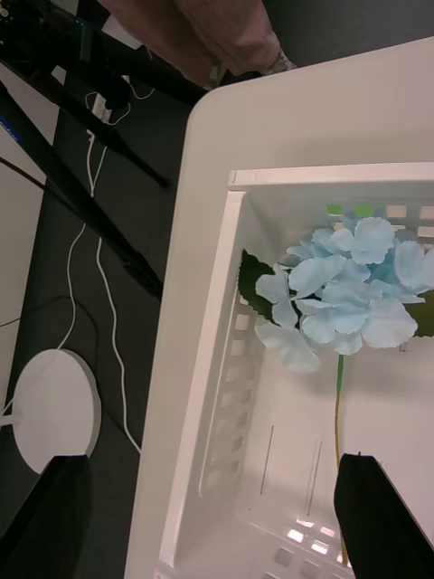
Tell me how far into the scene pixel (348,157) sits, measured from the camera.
39.1 centimetres.
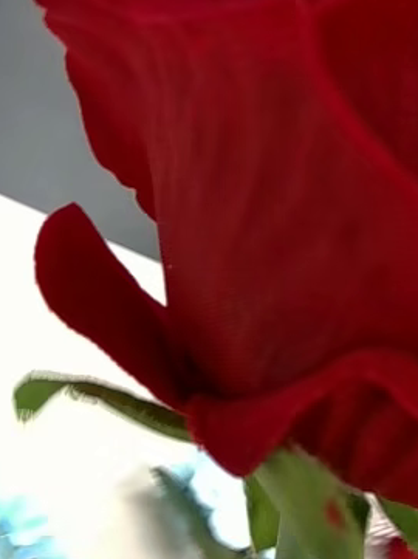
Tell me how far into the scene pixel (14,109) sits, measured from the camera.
158.9 centimetres.
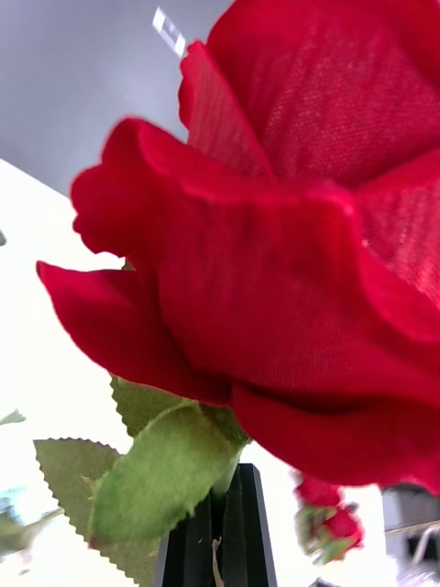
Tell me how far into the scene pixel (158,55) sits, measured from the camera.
182.3 centimetres.
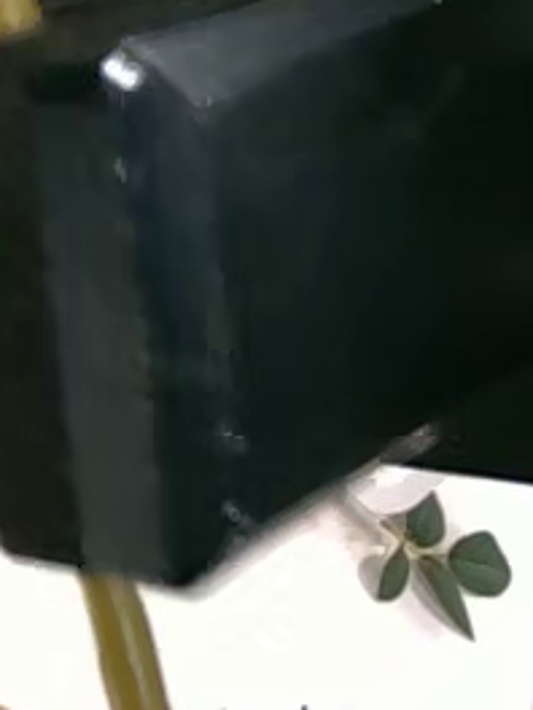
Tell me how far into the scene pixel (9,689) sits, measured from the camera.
46.3 centimetres.
